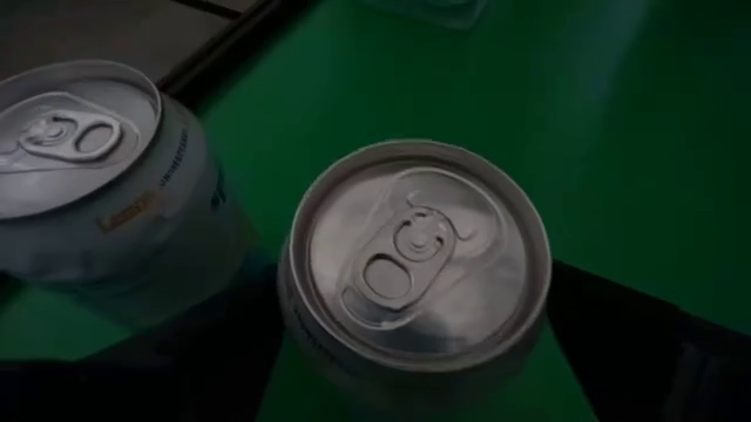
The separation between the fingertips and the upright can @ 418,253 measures 3 cm.
